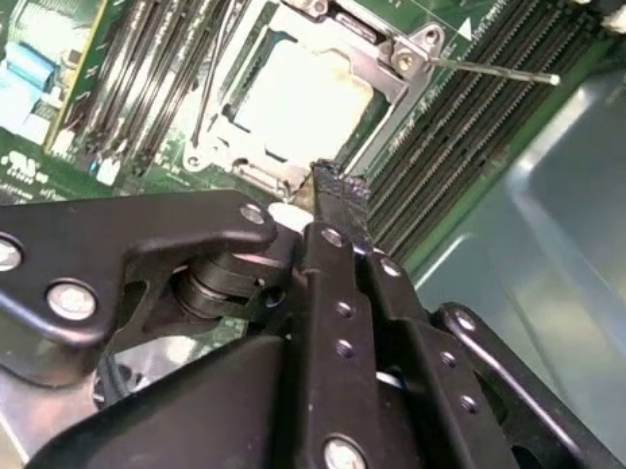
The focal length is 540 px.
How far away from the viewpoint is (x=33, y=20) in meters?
0.20

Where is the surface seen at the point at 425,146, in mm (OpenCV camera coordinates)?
(48, -38, 231)

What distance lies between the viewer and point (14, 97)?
8.20 inches

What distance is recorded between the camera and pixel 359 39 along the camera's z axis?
201 millimetres

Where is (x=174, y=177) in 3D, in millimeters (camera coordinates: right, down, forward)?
(-62, -25, 235)

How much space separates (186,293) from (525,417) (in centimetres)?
7.0

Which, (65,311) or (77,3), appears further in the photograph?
(77,3)

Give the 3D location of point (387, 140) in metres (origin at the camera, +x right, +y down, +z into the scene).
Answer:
(0.031, -0.040, 0.228)

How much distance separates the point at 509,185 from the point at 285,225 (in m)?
0.14

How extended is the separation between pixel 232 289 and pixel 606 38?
17.5 centimetres

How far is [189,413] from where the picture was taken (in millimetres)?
66

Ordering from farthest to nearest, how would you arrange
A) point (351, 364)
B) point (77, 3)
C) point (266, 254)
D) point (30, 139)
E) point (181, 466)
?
point (30, 139), point (77, 3), point (266, 254), point (351, 364), point (181, 466)

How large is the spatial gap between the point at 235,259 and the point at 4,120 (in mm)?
158

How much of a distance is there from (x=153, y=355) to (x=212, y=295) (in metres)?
0.22

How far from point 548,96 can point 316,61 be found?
0.313 ft

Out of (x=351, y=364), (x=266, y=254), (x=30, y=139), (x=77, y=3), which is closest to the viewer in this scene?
(x=351, y=364)

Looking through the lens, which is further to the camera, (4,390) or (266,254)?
(266,254)

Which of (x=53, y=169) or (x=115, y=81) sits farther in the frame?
(x=53, y=169)

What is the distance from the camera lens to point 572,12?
19.5 cm

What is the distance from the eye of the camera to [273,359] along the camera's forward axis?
83mm

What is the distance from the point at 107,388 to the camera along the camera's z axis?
23.2 cm

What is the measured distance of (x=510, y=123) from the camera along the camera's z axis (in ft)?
0.74

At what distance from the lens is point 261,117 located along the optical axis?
213mm
